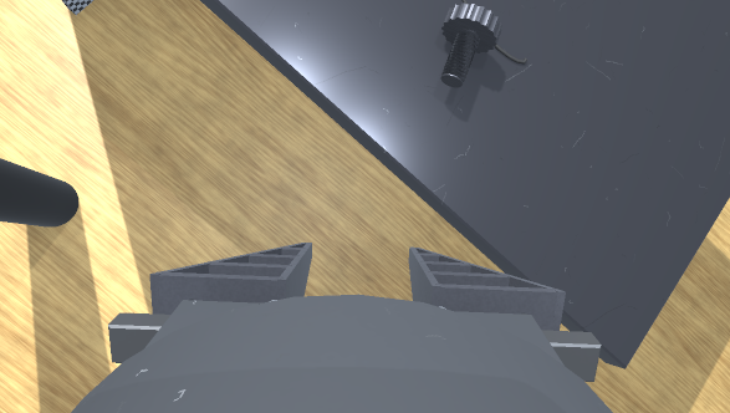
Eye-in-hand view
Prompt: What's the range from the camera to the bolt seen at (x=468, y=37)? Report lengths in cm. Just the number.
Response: 39

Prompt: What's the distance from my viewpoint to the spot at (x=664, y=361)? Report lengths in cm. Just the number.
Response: 114

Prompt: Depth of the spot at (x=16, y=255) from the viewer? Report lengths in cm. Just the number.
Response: 89

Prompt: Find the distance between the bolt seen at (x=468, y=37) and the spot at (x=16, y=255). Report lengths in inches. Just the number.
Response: 35

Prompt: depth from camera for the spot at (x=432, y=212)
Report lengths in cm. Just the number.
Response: 106

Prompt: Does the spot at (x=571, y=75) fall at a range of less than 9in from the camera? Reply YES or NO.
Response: NO.

